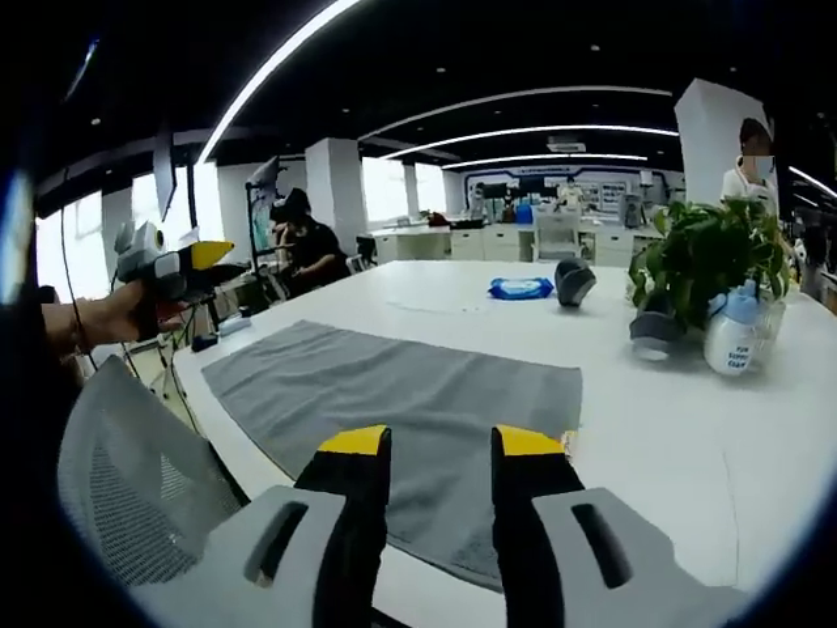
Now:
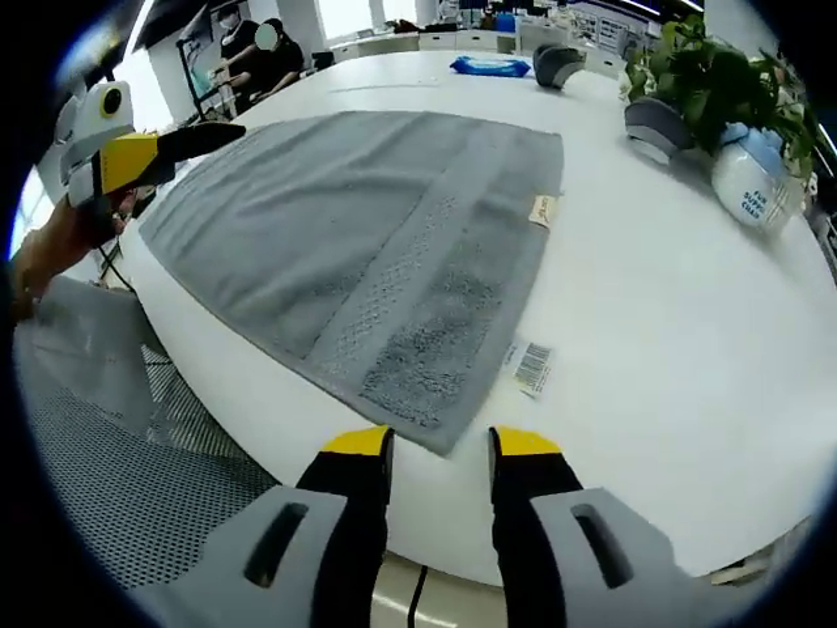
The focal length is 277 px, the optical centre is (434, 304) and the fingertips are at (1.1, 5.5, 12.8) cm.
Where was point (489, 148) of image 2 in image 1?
[526, 390]
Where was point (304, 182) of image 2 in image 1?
[384, 411]
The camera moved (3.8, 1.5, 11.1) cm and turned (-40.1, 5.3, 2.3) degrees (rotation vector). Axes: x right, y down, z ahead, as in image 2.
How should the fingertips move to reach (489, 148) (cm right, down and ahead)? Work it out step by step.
Match in image 1: (526, 390)
Lens distortion: too large to triangulate
Depth ~ 24.8 cm
Right of the camera ~ 5.7 cm
Down from the camera ~ -16.1 cm
Offset = (right, down, depth) - fingertips = (5.7, -16.1, 24.8) - (1.1, 5.5, 12.8) = (4.6, -21.6, 12.0) cm
Between the fingers? no
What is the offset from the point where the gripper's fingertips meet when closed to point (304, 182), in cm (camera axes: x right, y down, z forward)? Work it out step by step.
Match in image 1: (384, 411)
Lens distortion: too large to triangulate
Depth ~ 24.2 cm
Right of the camera ~ -13.4 cm
Down from the camera ~ -12.6 cm
Offset = (right, down, depth) - fingertips = (-13.4, -12.6, 24.2) - (1.1, 5.5, 12.8) = (-14.5, -18.1, 11.4) cm
Between the fingers? no
